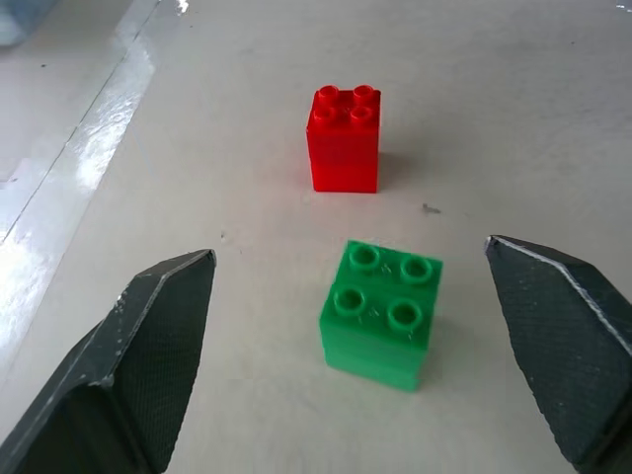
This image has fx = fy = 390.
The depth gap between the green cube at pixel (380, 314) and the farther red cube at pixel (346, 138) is 51 mm.
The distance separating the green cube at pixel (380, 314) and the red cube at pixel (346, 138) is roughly 83 mm.
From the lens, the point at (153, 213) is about 195 mm away.
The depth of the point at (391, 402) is 132 mm.
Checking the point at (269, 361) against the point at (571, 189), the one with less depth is the point at (269, 361).
